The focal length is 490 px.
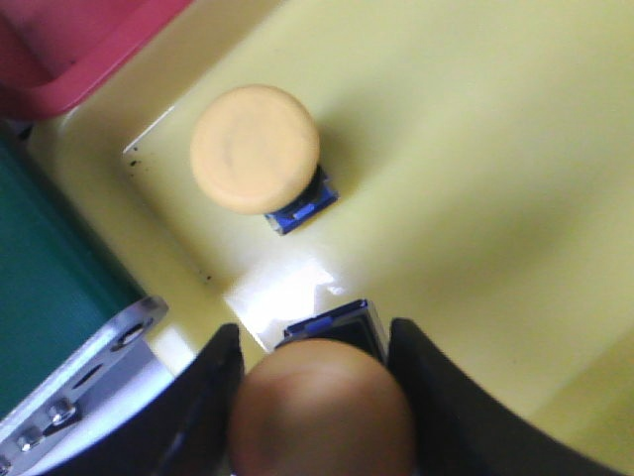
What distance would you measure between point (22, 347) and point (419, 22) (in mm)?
197

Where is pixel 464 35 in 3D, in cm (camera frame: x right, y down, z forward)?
(6.5, -8.2, 21.2)

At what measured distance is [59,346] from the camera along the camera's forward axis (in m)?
0.152

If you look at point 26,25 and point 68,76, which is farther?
point 26,25

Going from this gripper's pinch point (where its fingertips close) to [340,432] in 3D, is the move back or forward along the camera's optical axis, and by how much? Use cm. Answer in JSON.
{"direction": "back", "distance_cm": 2.7}

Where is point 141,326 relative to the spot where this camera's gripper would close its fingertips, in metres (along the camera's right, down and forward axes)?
(-0.059, 0.001, 0.043)

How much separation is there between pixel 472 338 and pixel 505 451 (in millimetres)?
143

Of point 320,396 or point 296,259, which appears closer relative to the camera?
point 320,396

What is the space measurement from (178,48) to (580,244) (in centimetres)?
18.5

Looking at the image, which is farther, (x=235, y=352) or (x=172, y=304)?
(x=172, y=304)

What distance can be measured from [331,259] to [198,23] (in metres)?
0.114

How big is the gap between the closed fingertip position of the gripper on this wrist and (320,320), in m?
0.018

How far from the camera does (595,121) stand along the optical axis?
20.1 cm

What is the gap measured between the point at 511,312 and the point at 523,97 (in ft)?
0.293

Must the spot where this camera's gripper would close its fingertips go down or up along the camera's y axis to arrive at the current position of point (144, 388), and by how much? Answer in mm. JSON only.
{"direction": "down", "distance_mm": 40}

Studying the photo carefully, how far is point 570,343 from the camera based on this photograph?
19.6 cm

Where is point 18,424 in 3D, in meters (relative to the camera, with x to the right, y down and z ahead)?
(-0.092, 0.062, 0.154)

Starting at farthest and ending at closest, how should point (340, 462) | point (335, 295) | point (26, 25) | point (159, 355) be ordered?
point (26, 25) > point (335, 295) > point (159, 355) > point (340, 462)

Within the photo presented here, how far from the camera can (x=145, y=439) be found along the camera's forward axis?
69 millimetres

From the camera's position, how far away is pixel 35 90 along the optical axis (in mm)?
201

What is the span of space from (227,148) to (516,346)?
14.0 centimetres

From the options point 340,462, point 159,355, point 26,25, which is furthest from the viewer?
point 26,25

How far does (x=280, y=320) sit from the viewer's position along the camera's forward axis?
21.2cm

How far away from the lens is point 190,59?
0.711ft

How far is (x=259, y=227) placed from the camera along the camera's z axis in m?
0.217

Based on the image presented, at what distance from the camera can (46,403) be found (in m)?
0.153

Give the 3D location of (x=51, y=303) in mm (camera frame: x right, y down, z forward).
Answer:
(-82, 24, 154)
